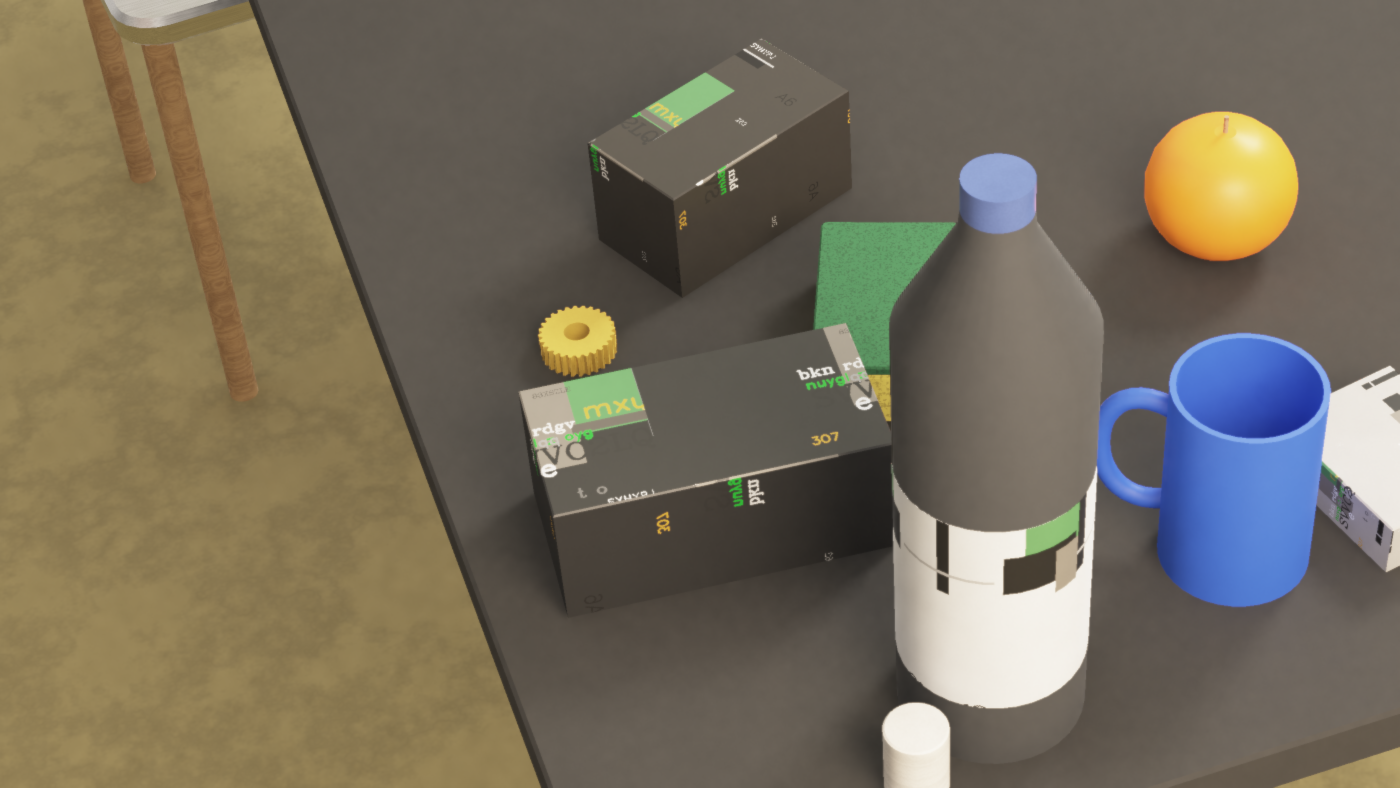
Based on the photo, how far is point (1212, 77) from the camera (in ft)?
5.267

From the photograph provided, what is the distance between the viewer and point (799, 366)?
134.4 centimetres

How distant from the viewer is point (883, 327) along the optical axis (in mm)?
1409

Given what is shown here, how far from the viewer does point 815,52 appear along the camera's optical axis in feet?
5.406

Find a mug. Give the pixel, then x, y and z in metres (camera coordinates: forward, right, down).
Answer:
(1227, 482), at (1.254, 0.242, 0.041)

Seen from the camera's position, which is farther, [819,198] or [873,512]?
[819,198]

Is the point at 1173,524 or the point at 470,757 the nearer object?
the point at 1173,524

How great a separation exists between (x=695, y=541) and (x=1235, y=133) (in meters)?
0.379

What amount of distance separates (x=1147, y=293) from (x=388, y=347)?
1.352 feet

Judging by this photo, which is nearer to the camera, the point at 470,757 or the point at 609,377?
the point at 609,377

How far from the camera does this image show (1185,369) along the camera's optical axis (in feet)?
4.199

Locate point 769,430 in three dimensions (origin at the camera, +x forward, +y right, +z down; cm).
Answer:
(131.3, 3.3, 1.8)

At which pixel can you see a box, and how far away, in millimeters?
(1365, 465), 1329 millimeters

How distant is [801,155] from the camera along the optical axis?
150.4 centimetres

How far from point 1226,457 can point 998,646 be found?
0.476 feet

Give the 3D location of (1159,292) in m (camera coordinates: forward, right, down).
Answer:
(1.474, 0.248, -0.055)

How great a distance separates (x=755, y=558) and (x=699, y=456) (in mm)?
65

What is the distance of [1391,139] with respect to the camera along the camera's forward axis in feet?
5.098

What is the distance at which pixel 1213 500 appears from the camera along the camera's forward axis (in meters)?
1.266
